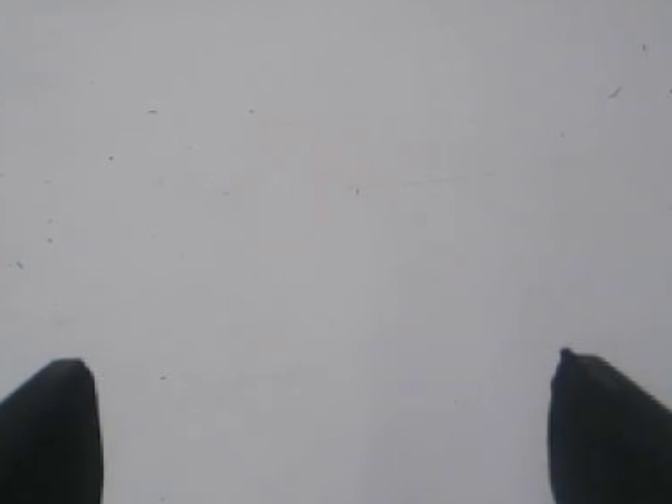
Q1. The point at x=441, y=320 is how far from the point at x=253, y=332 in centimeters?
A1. 6.3 cm

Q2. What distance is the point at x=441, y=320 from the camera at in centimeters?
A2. 29.3 cm

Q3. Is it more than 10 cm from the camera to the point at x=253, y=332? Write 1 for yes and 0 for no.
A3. 1

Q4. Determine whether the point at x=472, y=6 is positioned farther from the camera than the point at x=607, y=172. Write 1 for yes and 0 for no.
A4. 1

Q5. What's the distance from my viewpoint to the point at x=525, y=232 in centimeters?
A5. 31.6 cm

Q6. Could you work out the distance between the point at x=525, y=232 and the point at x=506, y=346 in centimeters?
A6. 5.0 cm

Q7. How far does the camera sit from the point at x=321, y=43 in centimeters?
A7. 39.4 cm

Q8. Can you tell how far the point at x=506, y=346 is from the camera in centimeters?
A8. 28.6 cm

